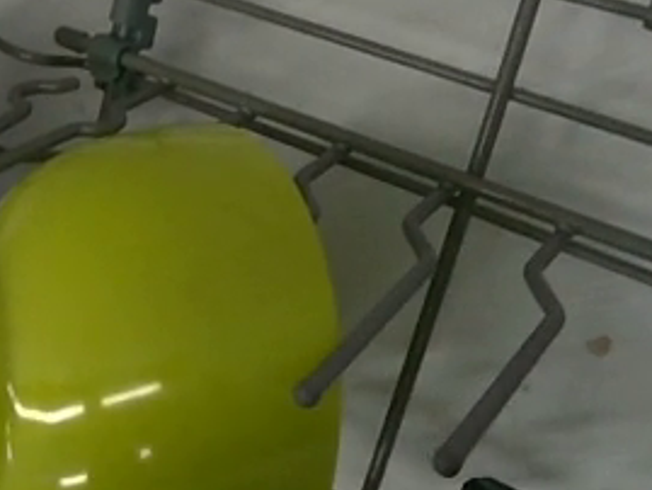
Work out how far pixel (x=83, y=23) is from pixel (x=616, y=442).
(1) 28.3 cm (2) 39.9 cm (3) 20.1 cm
3
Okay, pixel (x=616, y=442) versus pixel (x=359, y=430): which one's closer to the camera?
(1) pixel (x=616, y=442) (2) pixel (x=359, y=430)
1
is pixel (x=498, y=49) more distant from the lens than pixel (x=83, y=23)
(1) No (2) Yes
1
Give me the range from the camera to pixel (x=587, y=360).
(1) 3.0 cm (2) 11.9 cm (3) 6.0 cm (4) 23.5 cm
4
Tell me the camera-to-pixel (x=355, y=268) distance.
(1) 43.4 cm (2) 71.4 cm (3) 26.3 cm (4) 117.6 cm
3
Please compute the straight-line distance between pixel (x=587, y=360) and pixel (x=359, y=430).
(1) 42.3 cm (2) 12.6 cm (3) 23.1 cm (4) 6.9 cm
4
